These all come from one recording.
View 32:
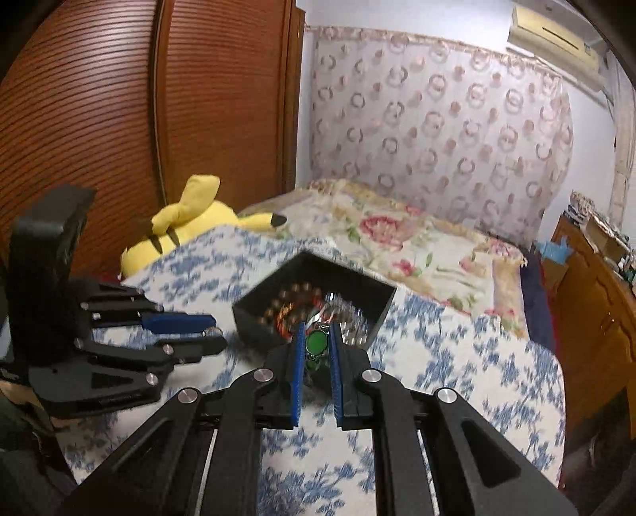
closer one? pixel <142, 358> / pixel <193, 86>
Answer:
Pixel <142, 358>
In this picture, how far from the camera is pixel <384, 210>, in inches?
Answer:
49.9 inches
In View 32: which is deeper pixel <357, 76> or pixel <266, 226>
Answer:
Pixel <357, 76>
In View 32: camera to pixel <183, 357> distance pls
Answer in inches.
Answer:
5.3 inches
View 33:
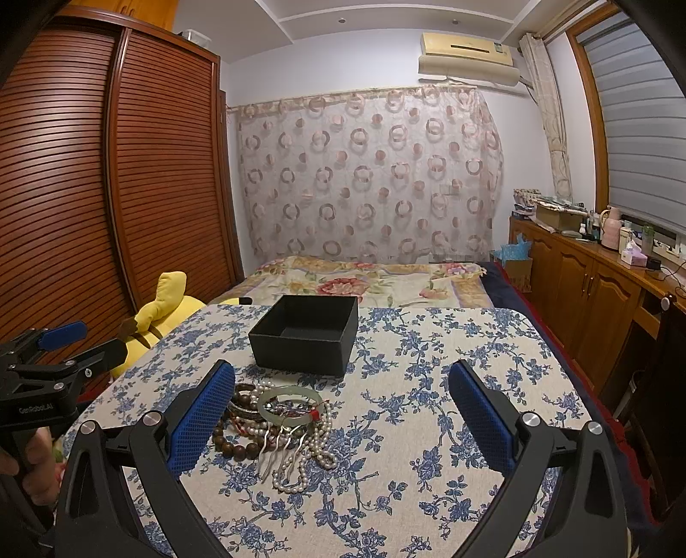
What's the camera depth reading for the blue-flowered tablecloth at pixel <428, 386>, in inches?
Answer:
11.5 inches
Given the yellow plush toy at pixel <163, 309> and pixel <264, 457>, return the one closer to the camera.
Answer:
Pixel <264, 457>
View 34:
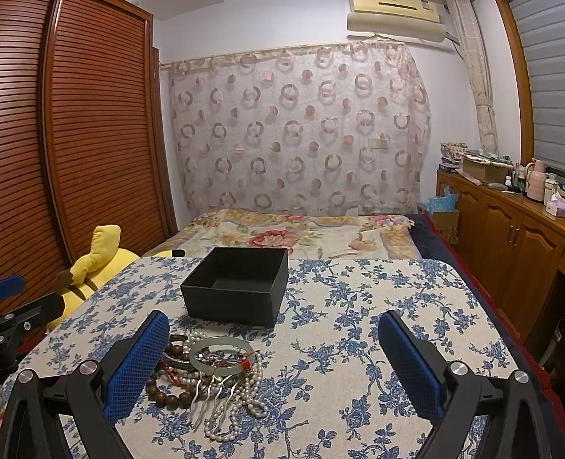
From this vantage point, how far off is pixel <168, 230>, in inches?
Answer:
58.3 inches
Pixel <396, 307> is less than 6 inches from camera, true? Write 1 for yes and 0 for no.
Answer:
0
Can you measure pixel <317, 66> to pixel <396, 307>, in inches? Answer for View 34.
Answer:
83.9 inches
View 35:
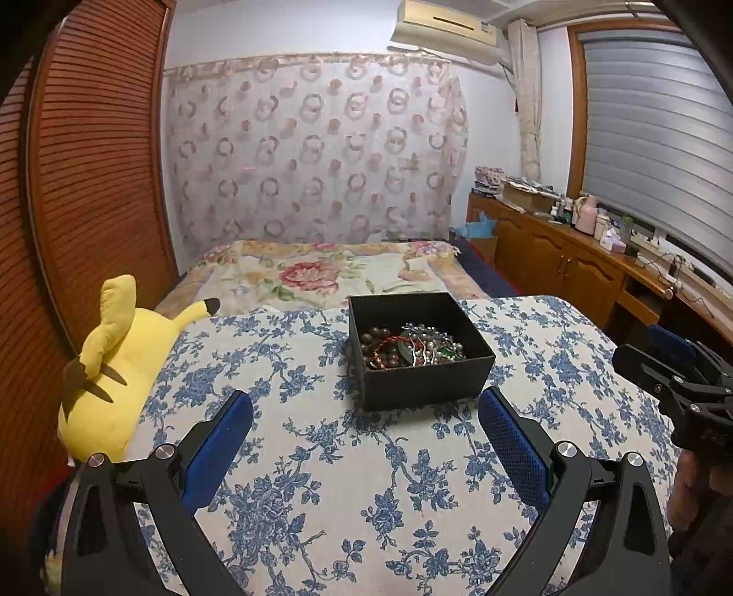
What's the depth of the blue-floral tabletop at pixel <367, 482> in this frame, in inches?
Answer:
7.7 inches
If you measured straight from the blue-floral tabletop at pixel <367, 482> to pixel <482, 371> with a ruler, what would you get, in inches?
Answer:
5.8 inches
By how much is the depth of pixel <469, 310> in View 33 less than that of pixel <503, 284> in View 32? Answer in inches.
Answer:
14.1 inches
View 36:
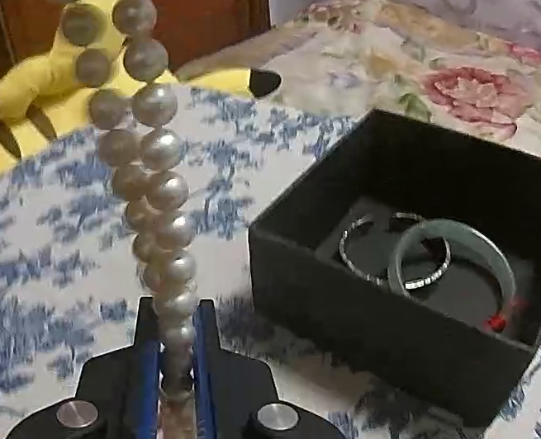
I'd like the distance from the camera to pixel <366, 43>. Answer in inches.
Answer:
47.2 inches
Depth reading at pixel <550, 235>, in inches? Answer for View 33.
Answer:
51.4 inches
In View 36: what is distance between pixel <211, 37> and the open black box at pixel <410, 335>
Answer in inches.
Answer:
47.2 inches
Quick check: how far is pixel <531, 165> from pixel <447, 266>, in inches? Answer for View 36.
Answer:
2.8 inches
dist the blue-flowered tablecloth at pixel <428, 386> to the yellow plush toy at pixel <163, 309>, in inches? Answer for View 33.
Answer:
28.4 inches
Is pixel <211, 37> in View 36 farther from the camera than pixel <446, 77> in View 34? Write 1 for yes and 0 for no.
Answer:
0
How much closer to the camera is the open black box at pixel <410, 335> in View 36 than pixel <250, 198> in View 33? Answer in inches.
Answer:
80.8 inches
